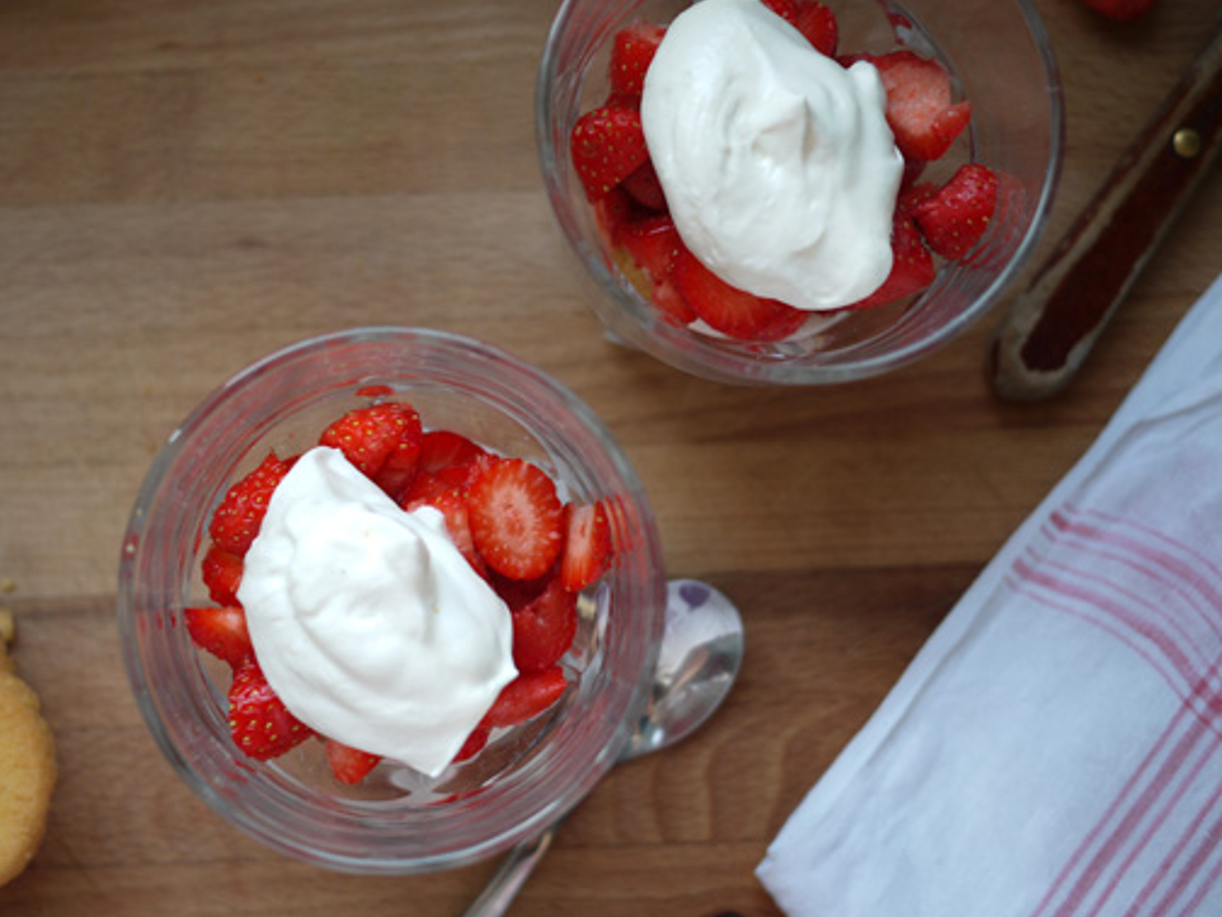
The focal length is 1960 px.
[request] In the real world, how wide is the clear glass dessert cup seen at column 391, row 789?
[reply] 10.6 centimeters.
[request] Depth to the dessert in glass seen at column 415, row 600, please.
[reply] 35.0 centimeters.
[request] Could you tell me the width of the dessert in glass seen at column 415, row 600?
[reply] 10.5 centimeters.
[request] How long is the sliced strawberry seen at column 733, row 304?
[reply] 2.7 centimeters.
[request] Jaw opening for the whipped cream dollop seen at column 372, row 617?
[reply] 5.8 centimeters.
